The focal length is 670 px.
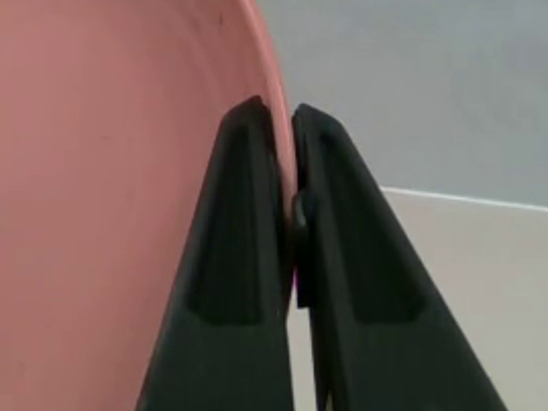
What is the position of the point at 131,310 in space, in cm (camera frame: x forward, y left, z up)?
(15.0, 3.3, -2.4)

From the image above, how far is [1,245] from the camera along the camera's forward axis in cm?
17.0

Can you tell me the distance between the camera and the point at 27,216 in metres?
0.17

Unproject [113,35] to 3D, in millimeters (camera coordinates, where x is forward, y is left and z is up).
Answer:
(153, 39, 41)

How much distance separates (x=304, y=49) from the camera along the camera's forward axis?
0.68 metres

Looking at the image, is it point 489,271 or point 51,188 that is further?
point 489,271

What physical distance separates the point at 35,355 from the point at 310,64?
564 mm

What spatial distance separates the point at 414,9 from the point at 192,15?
522mm

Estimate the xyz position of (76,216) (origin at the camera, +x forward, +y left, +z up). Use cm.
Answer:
(16.0, 4.9, -0.3)

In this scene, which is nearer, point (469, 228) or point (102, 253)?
point (102, 253)

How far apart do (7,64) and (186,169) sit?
64 mm

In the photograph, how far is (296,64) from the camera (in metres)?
0.69

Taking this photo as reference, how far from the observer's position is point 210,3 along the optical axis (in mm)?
135

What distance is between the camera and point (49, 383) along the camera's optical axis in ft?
0.52

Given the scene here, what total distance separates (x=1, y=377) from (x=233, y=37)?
0.10 metres

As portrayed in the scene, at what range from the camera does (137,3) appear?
0.15 metres

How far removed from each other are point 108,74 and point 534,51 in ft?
1.78

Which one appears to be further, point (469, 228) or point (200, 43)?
point (469, 228)

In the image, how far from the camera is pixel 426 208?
2.313ft

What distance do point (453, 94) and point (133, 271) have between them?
1.847ft

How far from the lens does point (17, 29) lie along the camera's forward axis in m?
0.17
